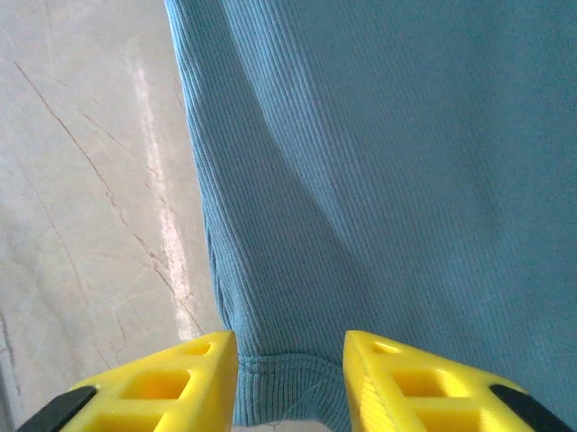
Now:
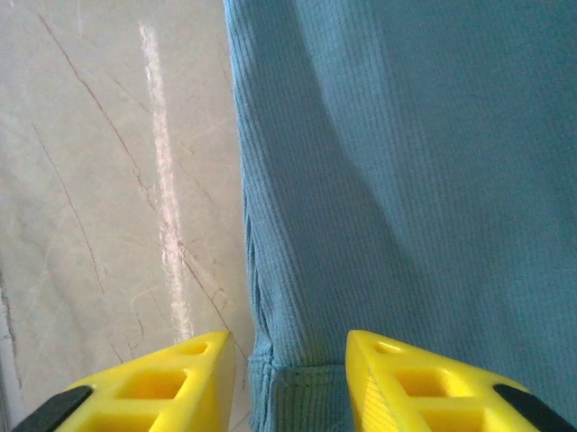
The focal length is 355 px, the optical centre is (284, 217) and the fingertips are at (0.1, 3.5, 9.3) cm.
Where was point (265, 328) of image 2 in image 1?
[228, 325]
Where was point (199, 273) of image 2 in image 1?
[171, 280]
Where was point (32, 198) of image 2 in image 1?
[19, 224]
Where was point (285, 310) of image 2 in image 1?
[242, 308]
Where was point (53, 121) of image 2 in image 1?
[35, 155]
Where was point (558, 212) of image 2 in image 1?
[480, 205]
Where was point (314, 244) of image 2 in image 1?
[265, 248]
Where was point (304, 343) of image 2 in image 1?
[259, 335]
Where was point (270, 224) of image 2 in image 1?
[225, 233]
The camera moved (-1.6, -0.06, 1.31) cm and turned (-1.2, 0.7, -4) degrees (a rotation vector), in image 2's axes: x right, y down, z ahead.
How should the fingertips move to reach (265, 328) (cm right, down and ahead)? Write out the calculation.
Same point in image 1: (228, 325)
Lens distortion: small
Without the rotation = (228, 325) rotated by (1.2, -0.7, 4) degrees = (217, 313)
Disparity in x = 217 - 265 = -48 px
Pixels from centre = 217 - 284 = -67 px
Depth = (focal length * move right - pixels from centre * move ahead) / disparity = (355 * (-1.6) - (-67) * 1.31) / (-48) = (-568 - (-87.77)) / (-48) = -480.23 / (-48) = 10.0 cm
Right of the camera = (x - centre x) * depth / focal length = (265 - 284) * 10.0 / 355 = -0.5 cm
Down from the camera = (y - centre y) * depth / focal length = (328 - 217) * 10.0 / 355 = 3.1 cm
Offset = (right, down, depth) - fingertips = (-0.5, 3.1, 10.0) - (0.1, 3.5, 9.3) = (-0.6, -0.4, 0.7) cm
If I closed now, would that point be between the fingertips? maybe
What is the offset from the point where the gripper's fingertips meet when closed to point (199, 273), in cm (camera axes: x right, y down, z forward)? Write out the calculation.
Same point in image 1: (171, 280)
Lens distortion: small
Without the rotation = (171, 280) rotated by (1.2, -0.7, 4) degrees = (163, 264)
Disparity in x = 163 - 199 = -36 px
Pixels from centre = 163 - 284 = -121 px
Depth = (focal length * move right - pixels from centre * move ahead) / disparity = (355 * (-1.6) - (-121) * 1.31) / (-36) = (-568 - (-158.51)) / (-36) = -409.49 / (-36) = 11.4 cm
Right of the camera = (x - centre x) * depth / focal length = (199 - 284) * 11.4 / 355 = -2.7 cm
Down from the camera = (y - centre y) * depth / focal length = (273 - 217) * 11.4 / 355 = 1.8 cm
Offset = (right, down, depth) - fingertips = (-2.7, 1.8, 11.4) - (0.1, 3.5, 9.3) = (-2.8, -1.7, 2.1) cm
If I closed now, would that point be between the fingertips? no
